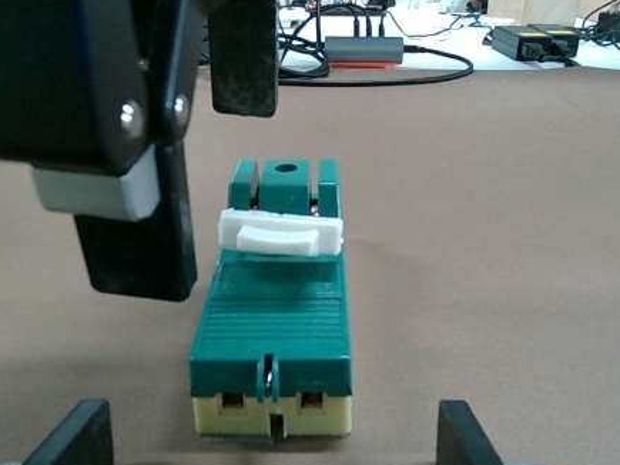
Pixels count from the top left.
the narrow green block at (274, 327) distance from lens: 6 in
